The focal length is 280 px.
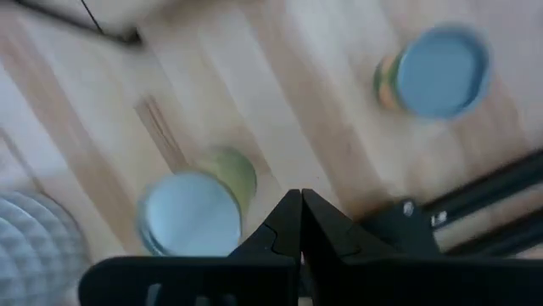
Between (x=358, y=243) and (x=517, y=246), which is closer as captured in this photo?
(x=358, y=243)

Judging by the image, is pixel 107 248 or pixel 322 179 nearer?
pixel 322 179

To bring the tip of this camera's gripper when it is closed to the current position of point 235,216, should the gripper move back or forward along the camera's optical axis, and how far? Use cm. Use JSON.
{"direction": "forward", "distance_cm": 5.8}

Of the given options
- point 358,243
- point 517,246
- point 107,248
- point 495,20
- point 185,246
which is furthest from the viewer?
point 107,248

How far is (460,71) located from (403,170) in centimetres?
9.6

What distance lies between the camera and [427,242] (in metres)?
0.245

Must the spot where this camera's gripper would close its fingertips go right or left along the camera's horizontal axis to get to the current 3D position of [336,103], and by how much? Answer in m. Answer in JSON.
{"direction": "right", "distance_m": 0.044}

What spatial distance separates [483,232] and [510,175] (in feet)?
0.193

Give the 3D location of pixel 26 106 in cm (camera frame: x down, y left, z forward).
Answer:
(-4.5, 23.5, 25.9)

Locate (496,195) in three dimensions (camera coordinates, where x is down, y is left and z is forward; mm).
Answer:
(35, -195, 241)

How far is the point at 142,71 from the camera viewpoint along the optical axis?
0.247 meters

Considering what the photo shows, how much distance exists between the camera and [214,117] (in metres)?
0.252

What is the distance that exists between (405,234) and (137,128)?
264mm

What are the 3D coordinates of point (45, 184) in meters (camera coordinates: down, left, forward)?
(0.029, 0.229, 0.273)

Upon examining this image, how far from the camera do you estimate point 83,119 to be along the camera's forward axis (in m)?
0.258

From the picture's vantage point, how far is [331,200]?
26.1 centimetres

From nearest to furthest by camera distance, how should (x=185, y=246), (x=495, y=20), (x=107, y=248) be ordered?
1. (x=185, y=246)
2. (x=495, y=20)
3. (x=107, y=248)

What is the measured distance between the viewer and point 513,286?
0.113ft

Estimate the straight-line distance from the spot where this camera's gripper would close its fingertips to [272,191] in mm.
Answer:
155

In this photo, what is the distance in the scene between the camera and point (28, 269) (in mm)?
212

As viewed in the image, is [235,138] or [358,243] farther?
[235,138]

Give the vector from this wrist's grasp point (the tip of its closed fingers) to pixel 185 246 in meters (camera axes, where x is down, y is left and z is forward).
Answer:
(0.038, 0.066, 0.060)

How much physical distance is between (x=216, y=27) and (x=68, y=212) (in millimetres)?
233

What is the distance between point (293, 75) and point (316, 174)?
0.302 feet

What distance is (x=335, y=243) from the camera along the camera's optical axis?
65 mm

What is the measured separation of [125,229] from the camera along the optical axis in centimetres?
27.9

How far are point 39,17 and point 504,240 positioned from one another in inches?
18.20
